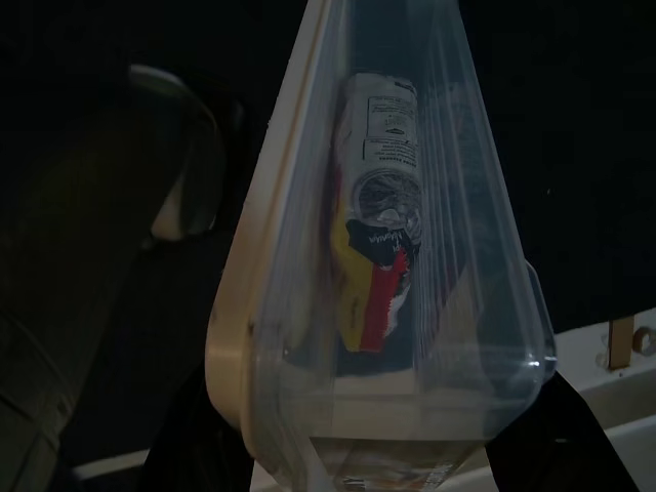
nearer item, the spot at pixel (519, 409) vs the spot at pixel (309, 120): the spot at pixel (519, 409)
the spot at pixel (309, 120) → the spot at pixel (273, 395) length: 2.7 in
depth at the spot at pixel (537, 354): 2.6 in
farther from camera (the spot at pixel (351, 472) vs the spot at pixel (273, 395)): the spot at pixel (351, 472)
the spot at pixel (311, 73) to the spot at pixel (519, 409) dist: 3.8 in
depth to the spot at pixel (238, 249): 3.0 in
the spot at pixel (311, 73) z-depth: 4.6 in
